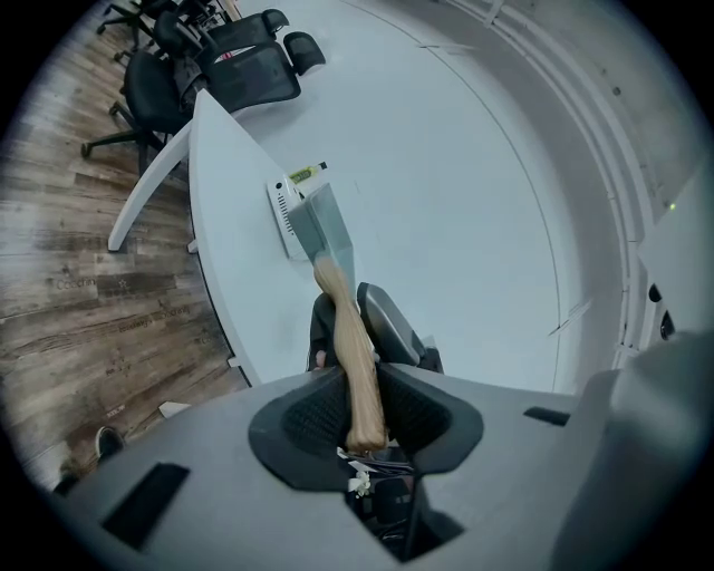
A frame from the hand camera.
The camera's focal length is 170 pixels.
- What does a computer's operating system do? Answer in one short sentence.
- It manages the computer's hardware and lets other programs run.
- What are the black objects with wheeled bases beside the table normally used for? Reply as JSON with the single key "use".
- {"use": "sitting on"}
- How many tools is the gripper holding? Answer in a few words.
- Just one
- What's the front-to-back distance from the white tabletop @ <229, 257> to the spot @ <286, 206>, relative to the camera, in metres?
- Just about 0.204 m.
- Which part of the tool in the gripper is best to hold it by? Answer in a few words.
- Its wooden handle
